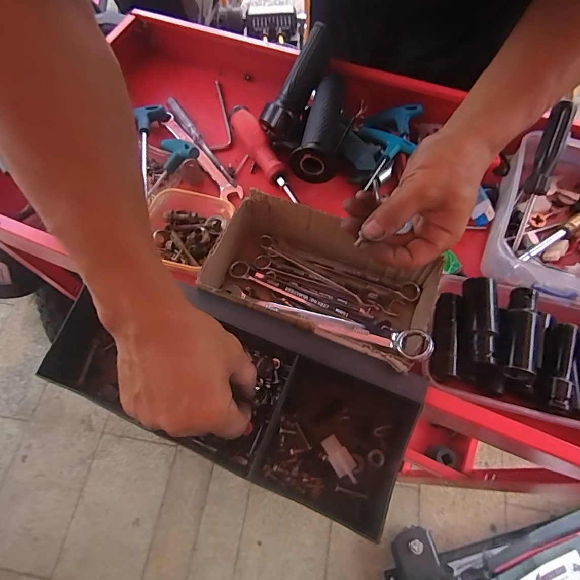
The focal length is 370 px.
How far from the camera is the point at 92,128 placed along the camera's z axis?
0.220 m

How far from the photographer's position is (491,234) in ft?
1.274

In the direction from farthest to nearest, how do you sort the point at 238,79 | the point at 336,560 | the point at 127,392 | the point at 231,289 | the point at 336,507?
the point at 336,560, the point at 238,79, the point at 231,289, the point at 336,507, the point at 127,392

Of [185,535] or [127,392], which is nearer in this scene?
[127,392]

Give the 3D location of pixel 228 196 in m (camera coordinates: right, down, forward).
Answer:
(-0.071, -0.108, 0.432)

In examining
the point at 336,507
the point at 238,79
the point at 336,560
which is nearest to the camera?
the point at 336,507

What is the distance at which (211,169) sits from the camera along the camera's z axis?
44.7 cm

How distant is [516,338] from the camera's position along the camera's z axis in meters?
0.315

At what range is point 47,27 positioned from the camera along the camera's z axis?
0.195 metres

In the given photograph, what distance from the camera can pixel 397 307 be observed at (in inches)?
14.70

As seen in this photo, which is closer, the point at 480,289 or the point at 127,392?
the point at 127,392

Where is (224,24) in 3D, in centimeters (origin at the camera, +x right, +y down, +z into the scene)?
(-13.4, -54.8, 76.9)

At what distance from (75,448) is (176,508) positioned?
287mm

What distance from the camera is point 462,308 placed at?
0.332 meters

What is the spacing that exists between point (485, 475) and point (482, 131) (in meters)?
0.437

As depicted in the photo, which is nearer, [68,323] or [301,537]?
[68,323]

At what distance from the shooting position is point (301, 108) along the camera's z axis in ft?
1.465

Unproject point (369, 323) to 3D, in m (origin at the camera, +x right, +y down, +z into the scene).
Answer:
(0.075, 0.031, 0.354)

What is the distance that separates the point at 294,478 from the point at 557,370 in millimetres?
236

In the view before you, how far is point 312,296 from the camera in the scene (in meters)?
0.369

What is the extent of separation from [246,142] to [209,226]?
0.121 meters

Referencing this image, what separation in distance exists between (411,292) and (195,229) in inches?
9.25

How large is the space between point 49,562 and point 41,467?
0.643 feet
